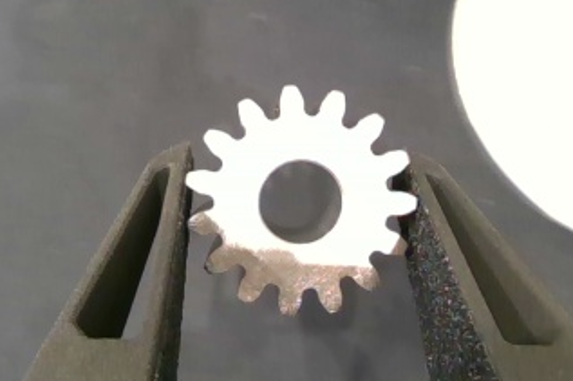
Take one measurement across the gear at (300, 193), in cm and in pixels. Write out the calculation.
True span ~ 3.7 cm
Edges: (292, 87), (308, 287)
Span in the image = sqrt((308 - 292)**2 + (287 - 87)**2) = 201 px
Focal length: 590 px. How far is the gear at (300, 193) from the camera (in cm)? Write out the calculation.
Distance from the camera = focal length * true span / span in the image = 590 * 3.7 / 201 = 10.9 cm
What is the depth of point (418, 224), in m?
0.103
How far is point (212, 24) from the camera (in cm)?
20.8
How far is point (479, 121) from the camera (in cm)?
19.2
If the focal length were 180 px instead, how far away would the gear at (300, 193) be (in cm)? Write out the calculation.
Distance from the camera = focal length * true span / span in the image = 180 * 3.7 / 201 = 3.3 cm
